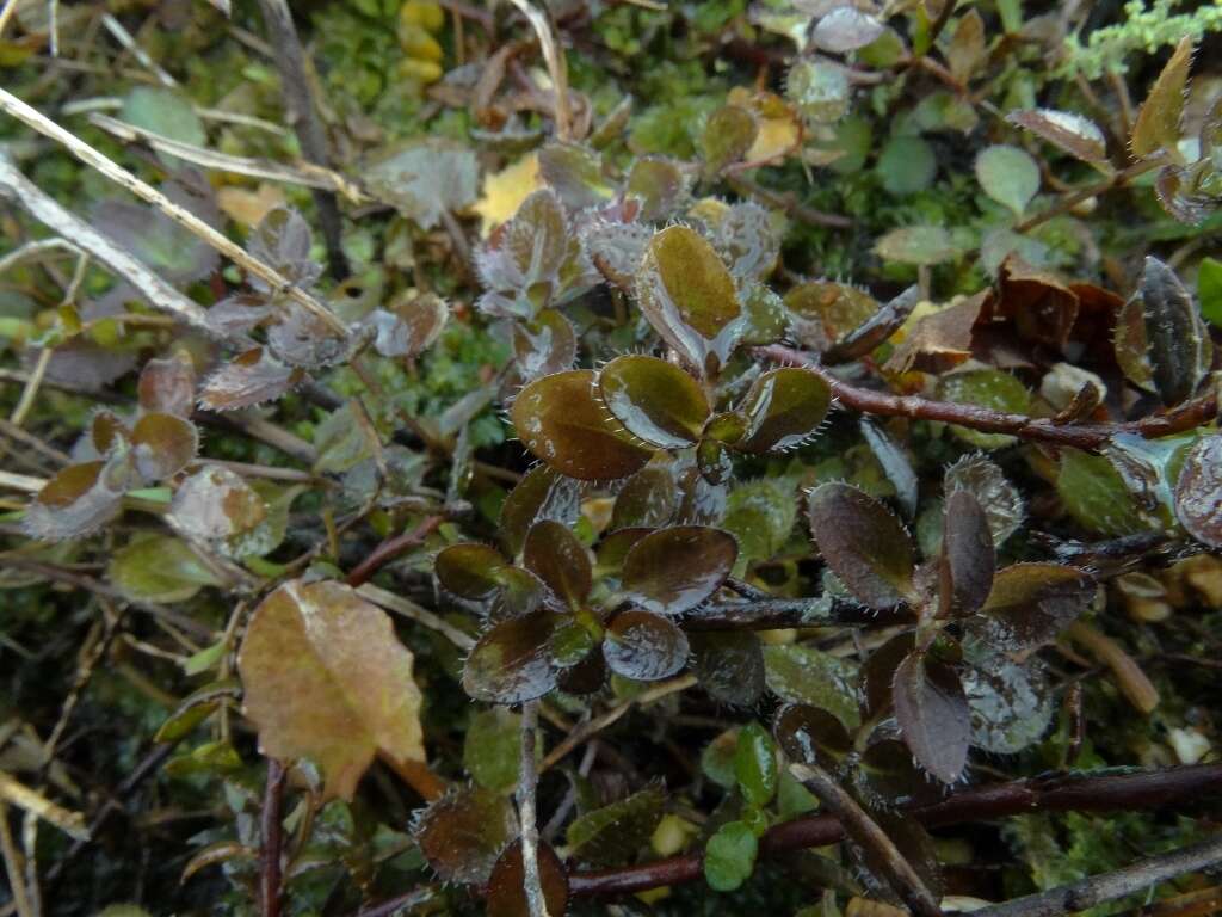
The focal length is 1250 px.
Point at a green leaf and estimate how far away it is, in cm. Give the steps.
Pixel: (574, 428)
Edges: (523, 389), (630, 473)
Size in the image = sqrt((630 - 523)**2 + (473 - 389)**2) = 136 px
Real size ~ 1.1 cm
Depth = focal length * real size / size in the image = 1250 * 1.1 / 136 = 10.1 cm
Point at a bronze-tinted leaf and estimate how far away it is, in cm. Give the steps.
Pixel: (328, 683)
Edges: (272, 594), (397, 764)
Size in the image = sqrt((397 - 272)**2 + (764 - 594)**2) = 211 px
Real size ~ 2.0 cm
Depth = focal length * real size / size in the image = 1250 * 2.0 / 211 = 11.8 cm
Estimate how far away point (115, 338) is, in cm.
13.9
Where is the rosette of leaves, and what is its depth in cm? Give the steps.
Pixel: (661, 418)
Edges: (514, 423), (827, 408)
Size in the image = sqrt((827 - 514)**2 + (423 - 408)**2) = 313 px
Real size ~ 2.5 cm
Depth = focal length * real size / size in the image = 1250 * 2.5 / 313 = 10.0 cm
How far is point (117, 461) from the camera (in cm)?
12.4
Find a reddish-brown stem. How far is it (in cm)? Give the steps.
Pixel: (393, 551)
Edges: (347, 582), (444, 516)
Size in the image = sqrt((444 - 347)**2 + (582 - 516)**2) = 117 px
Real size ~ 1.2 cm
Depth = focal length * real size / size in the image = 1250 * 1.2 / 117 = 12.8 cm
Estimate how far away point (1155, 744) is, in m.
0.120
